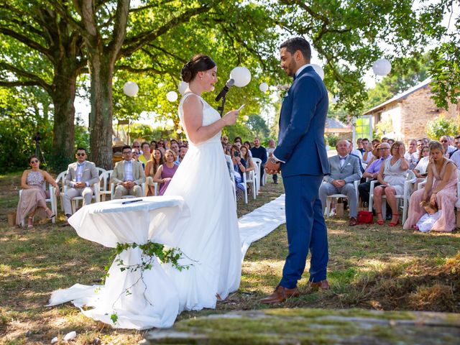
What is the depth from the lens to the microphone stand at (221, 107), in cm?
491.0
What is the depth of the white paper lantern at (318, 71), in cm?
994.5
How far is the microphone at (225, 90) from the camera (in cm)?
469.1
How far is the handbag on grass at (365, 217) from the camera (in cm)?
935.9
